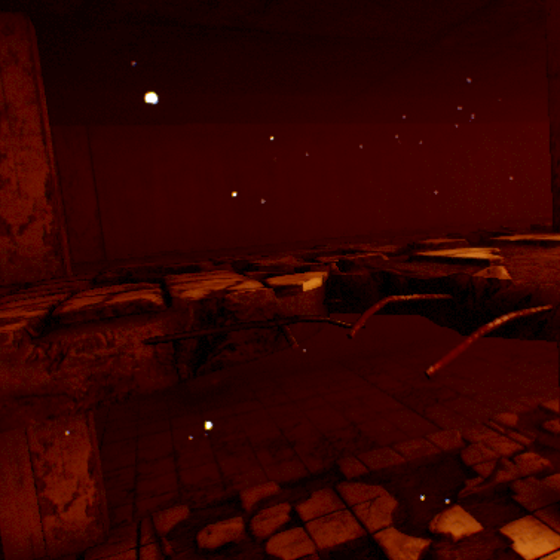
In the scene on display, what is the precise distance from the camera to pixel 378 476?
6178 millimetres

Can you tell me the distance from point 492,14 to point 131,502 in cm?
757

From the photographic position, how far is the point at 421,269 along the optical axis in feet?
9.60

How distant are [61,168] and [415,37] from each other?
23.4 feet

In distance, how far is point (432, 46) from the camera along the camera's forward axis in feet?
20.9

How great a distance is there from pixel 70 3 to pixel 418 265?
4.27 metres

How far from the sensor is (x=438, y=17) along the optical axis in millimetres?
5461

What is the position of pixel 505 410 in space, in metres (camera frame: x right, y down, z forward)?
(3.79, 2.18, 7.47)

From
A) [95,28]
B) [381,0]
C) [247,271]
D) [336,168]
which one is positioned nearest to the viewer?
[247,271]

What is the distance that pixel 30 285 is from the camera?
14.9 feet

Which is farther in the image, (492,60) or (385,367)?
(385,367)

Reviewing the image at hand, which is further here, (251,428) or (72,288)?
(251,428)

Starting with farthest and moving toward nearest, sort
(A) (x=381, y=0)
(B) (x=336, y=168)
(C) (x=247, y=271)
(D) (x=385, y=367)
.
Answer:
(B) (x=336, y=168) > (D) (x=385, y=367) > (A) (x=381, y=0) > (C) (x=247, y=271)

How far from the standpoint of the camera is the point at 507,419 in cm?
701

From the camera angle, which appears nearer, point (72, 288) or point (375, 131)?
point (72, 288)

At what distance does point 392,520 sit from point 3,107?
5917mm

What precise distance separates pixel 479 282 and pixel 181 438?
7024 millimetres

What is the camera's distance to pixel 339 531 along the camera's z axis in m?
5.06

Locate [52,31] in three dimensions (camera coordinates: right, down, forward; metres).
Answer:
(-2.40, -2.69, 5.53)

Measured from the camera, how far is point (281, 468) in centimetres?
674

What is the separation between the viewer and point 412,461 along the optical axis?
6329 millimetres

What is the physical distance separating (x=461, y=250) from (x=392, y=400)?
19.2 feet

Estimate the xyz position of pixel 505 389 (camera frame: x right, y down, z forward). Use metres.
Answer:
(4.22, 2.05, 8.33)
